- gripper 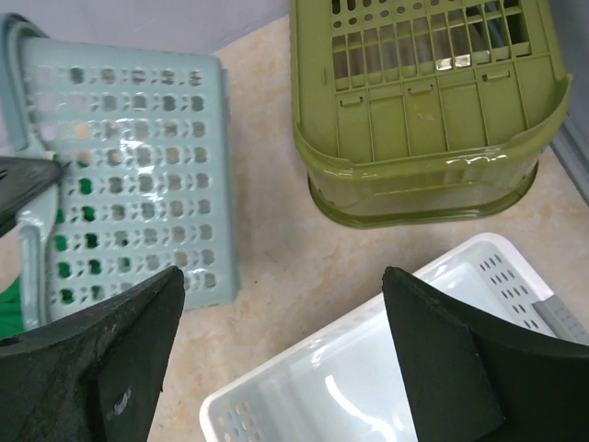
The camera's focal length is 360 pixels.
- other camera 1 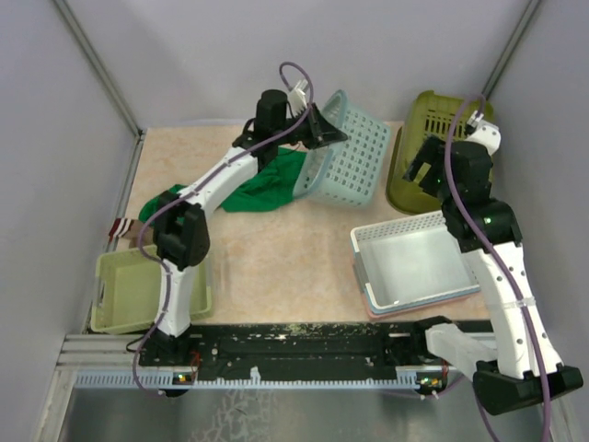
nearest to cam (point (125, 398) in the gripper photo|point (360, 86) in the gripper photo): Point (125, 398) in the gripper photo.
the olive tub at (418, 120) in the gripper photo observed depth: 33 cm.
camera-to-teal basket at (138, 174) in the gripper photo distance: 31 cm.
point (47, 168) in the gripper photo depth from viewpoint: 27 cm.
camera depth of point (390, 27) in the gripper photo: 36 cm.
